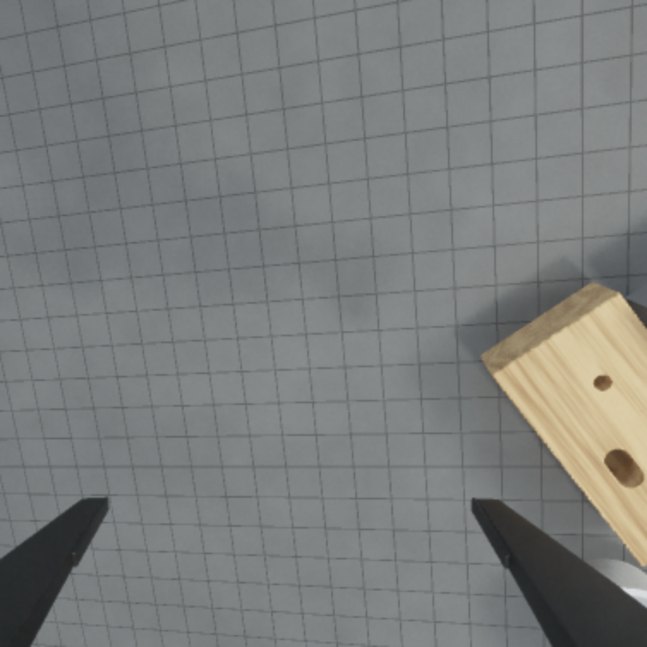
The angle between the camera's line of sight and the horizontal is 75 deg.
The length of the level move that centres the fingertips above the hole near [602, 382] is 11 cm.
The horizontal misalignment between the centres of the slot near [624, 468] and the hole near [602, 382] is 4 cm.
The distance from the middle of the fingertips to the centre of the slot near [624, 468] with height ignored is 12 cm.
